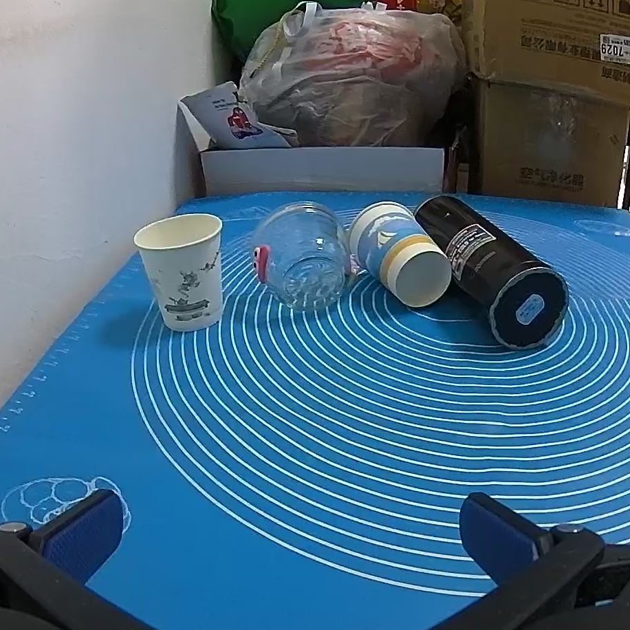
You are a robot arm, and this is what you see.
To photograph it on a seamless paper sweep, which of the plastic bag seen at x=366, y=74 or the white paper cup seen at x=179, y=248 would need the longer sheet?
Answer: the plastic bag
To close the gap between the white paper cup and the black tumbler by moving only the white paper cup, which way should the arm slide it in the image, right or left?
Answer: right
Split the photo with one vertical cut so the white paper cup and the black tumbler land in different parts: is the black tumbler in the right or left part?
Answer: right
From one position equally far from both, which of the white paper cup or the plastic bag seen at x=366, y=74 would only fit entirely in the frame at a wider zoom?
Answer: the plastic bag
